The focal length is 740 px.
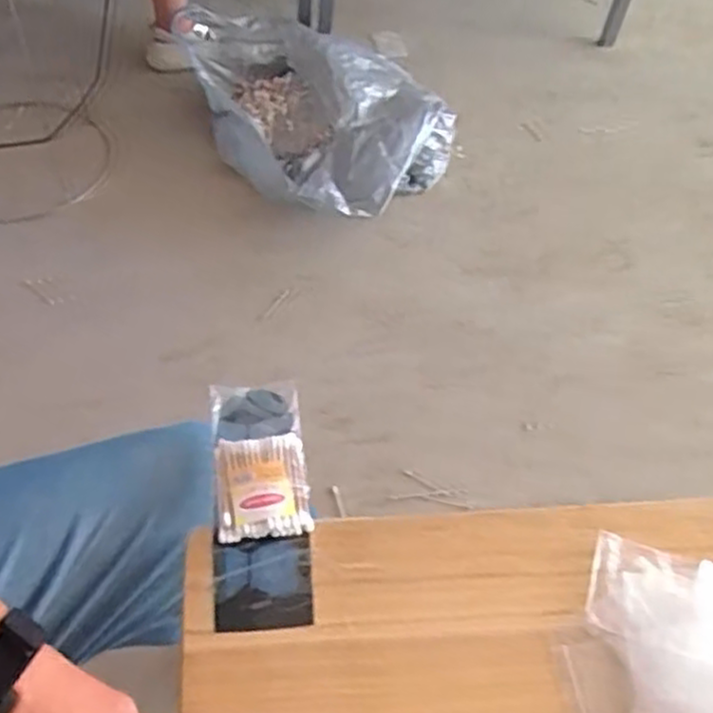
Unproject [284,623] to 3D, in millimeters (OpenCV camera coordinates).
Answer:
(-44, 162, 456)

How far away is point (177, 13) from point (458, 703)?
54.18 inches

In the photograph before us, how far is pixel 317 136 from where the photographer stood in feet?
4.658

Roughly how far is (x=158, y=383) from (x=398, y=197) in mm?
604

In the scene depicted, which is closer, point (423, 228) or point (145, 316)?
point (145, 316)

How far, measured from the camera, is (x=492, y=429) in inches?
45.51

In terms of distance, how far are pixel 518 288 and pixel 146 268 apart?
2.160 ft

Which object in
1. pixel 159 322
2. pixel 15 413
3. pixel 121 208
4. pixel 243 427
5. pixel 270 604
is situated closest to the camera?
pixel 270 604

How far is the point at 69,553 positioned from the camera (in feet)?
1.576

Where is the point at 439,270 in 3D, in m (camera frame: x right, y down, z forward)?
(0.149, -0.157, 1.340)

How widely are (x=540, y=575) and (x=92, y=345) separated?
88.0 centimetres

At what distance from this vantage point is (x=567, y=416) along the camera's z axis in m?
1.163

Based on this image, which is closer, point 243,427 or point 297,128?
point 243,427

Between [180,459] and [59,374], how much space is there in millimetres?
672

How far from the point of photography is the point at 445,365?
1221mm

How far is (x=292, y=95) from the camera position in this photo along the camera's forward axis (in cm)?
145.1

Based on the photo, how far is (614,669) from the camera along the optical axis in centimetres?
44.8

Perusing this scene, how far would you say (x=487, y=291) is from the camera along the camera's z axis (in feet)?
4.338

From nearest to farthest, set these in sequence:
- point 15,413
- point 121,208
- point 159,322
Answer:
point 15,413 → point 159,322 → point 121,208

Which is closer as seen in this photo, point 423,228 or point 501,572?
point 501,572

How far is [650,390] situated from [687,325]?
0.173 m

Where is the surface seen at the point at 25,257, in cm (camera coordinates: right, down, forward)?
(-56.8, -16.9, 126.6)

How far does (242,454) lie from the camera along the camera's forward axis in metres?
0.514
